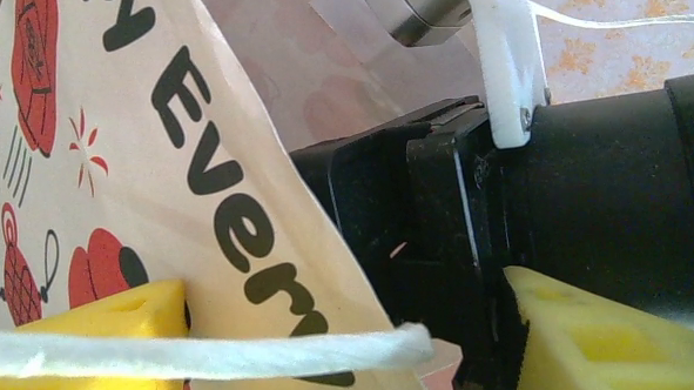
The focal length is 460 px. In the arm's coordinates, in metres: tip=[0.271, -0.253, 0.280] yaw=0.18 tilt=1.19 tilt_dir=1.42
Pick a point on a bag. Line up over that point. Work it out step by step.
Bag: at (88, 88)
Spot straight below the gripper: (343, 299)
Error right in the picture ≈ -0.055 m
Error up in the picture ≈ 0.048 m
Picture right, in the arm's axes = (cos(yaw), sin(yaw)) = (cos(0.18), sin(0.18)) = (0.984, 0.179)
Picture up, in the arm's axes = (-sin(yaw), cos(yaw)) = (-0.179, 0.984)
Move = error right × picture right + error up × picture up = -0.055 × (0.984, 0.179) + 0.048 × (-0.179, 0.984) = (-0.063, 0.037) m
Goal = tip + move = (0.271, -0.253) + (-0.063, 0.037) = (0.208, -0.216) m
Length of the move = √((-0.063)² + 0.037²) = 0.073 m
Lined up already (within 0.02 m)? 0.073 ≥ 0.02, so no
